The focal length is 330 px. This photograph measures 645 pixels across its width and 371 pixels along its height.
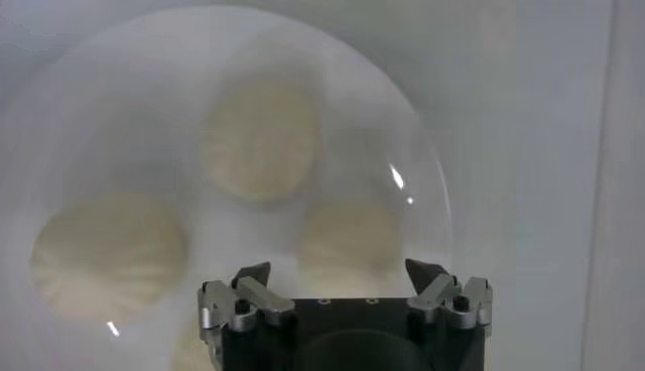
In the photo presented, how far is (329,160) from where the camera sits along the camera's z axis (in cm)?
25.1

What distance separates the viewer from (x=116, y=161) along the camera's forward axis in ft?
0.71

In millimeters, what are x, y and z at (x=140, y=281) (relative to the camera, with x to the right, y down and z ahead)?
(-126, 62, 226)

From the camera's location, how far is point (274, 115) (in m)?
0.24

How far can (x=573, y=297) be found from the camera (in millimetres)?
324

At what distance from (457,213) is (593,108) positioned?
0.584 feet

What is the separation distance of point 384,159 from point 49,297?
24.1cm

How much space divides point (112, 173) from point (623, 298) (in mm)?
461

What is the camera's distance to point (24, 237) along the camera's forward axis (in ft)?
0.65

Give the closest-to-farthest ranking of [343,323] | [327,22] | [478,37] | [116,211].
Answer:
1. [343,323]
2. [116,211]
3. [327,22]
4. [478,37]

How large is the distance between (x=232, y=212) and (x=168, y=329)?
0.303 feet

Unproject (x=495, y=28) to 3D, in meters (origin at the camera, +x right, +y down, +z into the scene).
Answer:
(0.149, -0.142, 0.288)

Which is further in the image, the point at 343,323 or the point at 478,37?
the point at 478,37

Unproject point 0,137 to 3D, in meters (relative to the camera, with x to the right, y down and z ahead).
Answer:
(-0.182, -0.030, 0.184)

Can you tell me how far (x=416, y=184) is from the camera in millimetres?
255

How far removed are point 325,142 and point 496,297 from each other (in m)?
0.21

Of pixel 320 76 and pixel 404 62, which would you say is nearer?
pixel 320 76

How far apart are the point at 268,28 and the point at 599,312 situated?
1.294 ft

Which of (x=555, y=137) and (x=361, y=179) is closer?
(x=361, y=179)

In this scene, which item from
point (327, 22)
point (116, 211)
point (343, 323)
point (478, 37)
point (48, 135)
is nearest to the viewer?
point (343, 323)

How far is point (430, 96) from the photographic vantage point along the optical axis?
0.28m

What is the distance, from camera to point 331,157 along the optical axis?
251mm

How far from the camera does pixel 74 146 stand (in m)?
0.20
